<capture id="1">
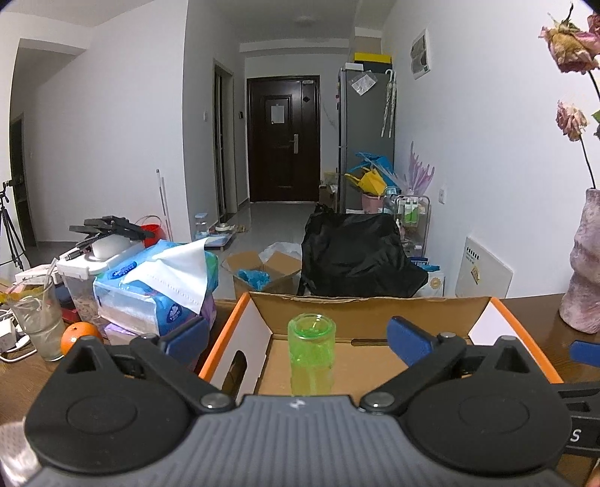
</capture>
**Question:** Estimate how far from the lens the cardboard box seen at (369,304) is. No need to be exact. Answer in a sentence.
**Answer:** The cardboard box seen at (369,304) sits about 32 centimetres away.

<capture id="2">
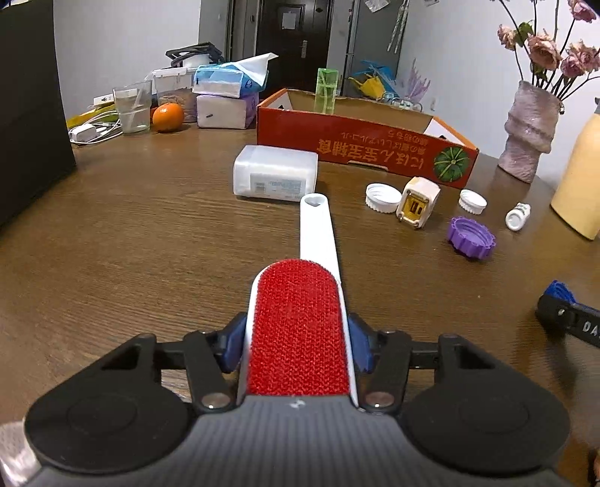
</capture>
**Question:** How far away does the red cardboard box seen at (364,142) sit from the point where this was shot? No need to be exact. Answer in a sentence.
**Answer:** The camera is 35 centimetres from the red cardboard box seen at (364,142).

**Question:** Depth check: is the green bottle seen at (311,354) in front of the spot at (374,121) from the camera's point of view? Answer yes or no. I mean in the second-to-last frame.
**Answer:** Yes.

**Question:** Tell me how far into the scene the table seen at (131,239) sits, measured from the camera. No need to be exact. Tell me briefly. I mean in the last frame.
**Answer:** Looks like 22 centimetres.

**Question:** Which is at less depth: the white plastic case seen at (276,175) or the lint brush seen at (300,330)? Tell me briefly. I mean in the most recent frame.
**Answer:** Closer: the lint brush

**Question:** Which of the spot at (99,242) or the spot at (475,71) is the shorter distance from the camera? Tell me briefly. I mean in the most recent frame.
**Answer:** The spot at (99,242), by the look of it.

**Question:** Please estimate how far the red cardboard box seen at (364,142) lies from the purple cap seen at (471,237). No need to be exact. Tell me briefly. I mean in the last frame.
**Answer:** Roughly 19 centimetres in a straight line.

